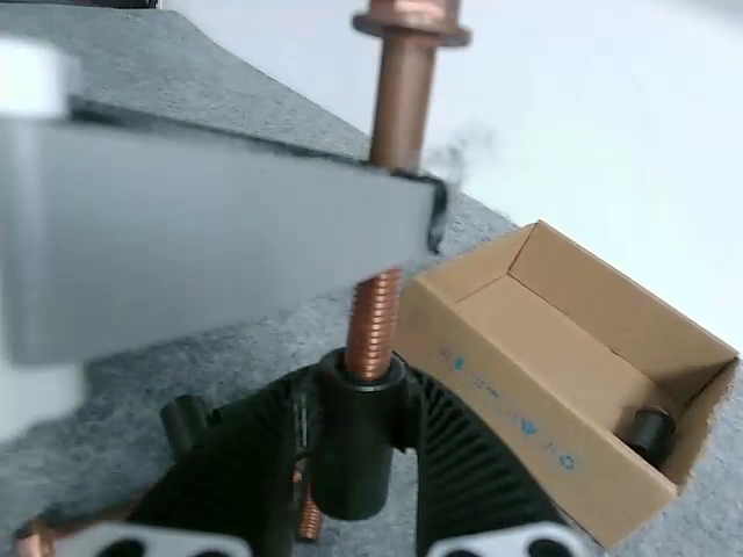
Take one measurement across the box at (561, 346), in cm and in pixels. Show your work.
Physical size ~ 15.6 cm
Edges: (466, 255), (692, 472)
Apparent size = sqrt((692 - 466)**2 + (472 - 255)**2) = 313 px
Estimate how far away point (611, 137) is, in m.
0.412
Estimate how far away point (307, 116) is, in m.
0.534
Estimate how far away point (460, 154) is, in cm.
49.3
